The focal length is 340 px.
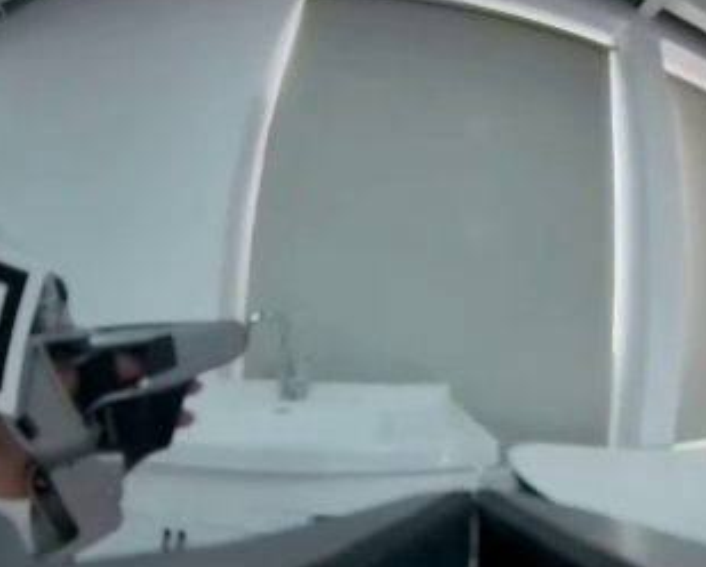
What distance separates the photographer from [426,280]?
125.8 centimetres

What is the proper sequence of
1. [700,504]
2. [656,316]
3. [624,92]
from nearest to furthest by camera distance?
1. [700,504]
2. [656,316]
3. [624,92]

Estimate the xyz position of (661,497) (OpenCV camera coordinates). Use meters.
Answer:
(0.739, 0.544, 0.526)

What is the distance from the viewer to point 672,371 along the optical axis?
962mm

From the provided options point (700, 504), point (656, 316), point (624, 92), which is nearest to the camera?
point (700, 504)

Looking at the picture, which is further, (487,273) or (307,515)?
(487,273)

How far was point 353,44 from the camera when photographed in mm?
1411

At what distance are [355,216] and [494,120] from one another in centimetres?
71.3

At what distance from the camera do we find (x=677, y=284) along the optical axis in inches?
39.60

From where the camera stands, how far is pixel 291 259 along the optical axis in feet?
4.316

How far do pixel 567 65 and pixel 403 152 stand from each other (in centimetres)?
96.8

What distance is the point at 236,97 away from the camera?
4.046ft

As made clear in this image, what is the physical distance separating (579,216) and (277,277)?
4.046 ft

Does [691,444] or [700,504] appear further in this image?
[691,444]

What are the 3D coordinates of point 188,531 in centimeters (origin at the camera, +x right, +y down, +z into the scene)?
(-36.8, 47.4, 61.2)

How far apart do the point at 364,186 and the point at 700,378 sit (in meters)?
1.820

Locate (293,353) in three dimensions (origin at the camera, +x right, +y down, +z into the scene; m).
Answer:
(-0.219, 0.246, 1.274)

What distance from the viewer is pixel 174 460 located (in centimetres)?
60.8

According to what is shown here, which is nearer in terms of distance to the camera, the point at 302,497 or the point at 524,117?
the point at 302,497

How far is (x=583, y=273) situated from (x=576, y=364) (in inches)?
15.42

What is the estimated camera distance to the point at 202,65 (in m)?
1.271

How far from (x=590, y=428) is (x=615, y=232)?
2.921ft

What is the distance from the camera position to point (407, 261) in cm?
127.3
